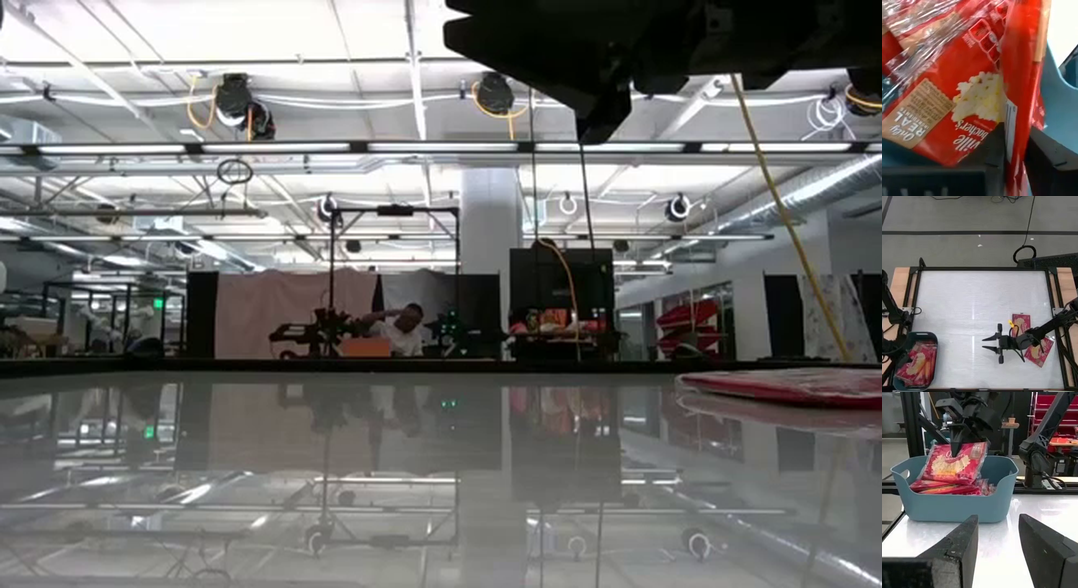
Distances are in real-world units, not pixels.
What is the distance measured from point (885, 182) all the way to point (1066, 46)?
1.217ft

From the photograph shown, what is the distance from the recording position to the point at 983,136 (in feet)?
0.574

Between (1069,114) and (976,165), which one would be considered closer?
(976,165)

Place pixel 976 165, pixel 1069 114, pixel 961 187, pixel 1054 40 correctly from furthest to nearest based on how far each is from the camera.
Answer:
pixel 1054 40 > pixel 1069 114 > pixel 976 165 > pixel 961 187

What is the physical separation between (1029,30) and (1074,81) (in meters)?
0.649

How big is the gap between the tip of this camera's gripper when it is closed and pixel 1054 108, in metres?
0.137

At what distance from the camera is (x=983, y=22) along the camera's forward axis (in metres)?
0.152

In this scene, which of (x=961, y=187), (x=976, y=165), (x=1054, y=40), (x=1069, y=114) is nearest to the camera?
(x=961, y=187)

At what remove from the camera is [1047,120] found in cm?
22.4

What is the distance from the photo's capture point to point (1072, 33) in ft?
1.087

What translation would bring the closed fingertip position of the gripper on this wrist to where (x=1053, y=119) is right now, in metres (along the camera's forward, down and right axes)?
(0.112, 0.008, 0.074)

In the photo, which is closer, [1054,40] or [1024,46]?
[1024,46]

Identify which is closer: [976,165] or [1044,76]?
[976,165]

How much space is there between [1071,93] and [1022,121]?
16.4cm

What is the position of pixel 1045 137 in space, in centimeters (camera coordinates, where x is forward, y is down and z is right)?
(7.8, 1.8, 3.0)

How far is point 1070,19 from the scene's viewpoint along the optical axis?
319mm

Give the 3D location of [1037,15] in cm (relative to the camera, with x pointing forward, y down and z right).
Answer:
(6.8, -3.3, 2.3)

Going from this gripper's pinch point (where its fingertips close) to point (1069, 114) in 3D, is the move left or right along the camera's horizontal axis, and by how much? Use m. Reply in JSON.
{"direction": "right", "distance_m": 0.091}

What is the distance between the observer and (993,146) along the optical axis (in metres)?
0.071

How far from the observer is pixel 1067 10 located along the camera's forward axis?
12.17 inches

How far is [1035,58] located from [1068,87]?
164mm

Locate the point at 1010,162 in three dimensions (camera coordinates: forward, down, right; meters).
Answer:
(0.079, 0.029, 0.014)

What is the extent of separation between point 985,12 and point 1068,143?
0.555 ft

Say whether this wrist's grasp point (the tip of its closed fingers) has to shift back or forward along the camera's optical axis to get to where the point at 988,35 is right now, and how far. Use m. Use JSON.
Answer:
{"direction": "forward", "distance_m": 0.047}

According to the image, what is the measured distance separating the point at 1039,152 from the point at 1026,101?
21mm

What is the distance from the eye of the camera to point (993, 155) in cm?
6.3

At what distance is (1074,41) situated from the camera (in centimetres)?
34.0
